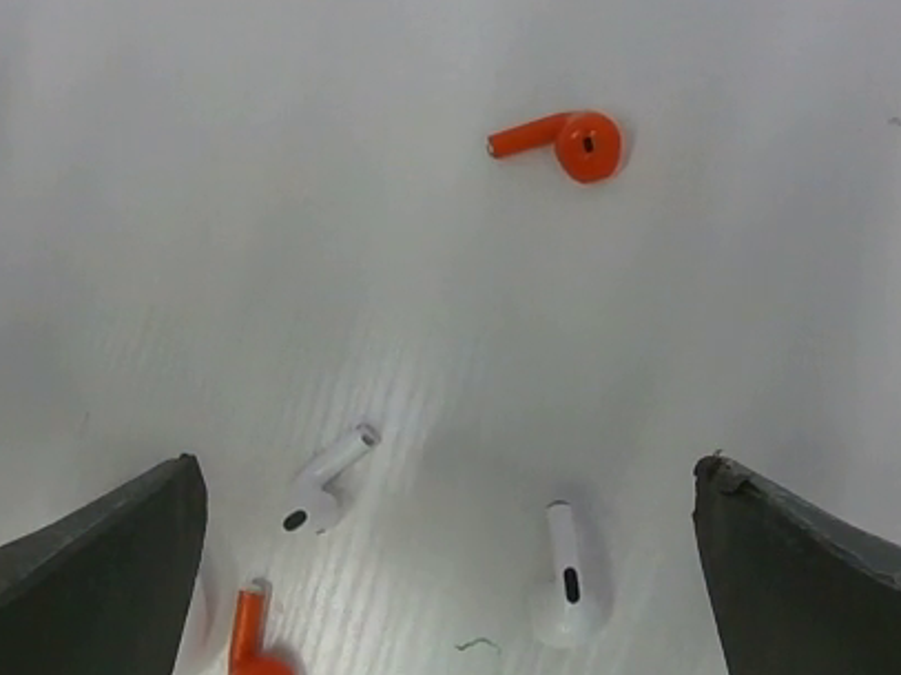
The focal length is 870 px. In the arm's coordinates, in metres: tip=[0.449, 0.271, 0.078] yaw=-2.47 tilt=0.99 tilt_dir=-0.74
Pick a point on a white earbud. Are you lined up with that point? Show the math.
White earbud: at (317, 507)
Where the gripper would land, going straight down: (508, 467)
Error right in the image ≈ -0.045 m
Error up in the image ≈ -0.010 m
Image right, in the arm's axes = (cos(yaw), sin(yaw)) = (cos(-2.47), sin(-2.47)) = (-0.783, -0.622)
Image up, in the arm's axes = (-sin(yaw), cos(yaw)) = (0.622, -0.783)
Move = error right × image right + error up × image up = -0.045 × (-0.783, -0.622) + (-0.010) × (0.622, -0.783) = (0.029, 0.036) m
Target = tip + move = (0.449, 0.271) + (0.029, 0.036) = (0.478, 0.307) m
Length of the move = √(0.029² + 0.036²) = 0.046 m
Lined up (within 0.02 m)? 0.046 ≥ 0.02, so no
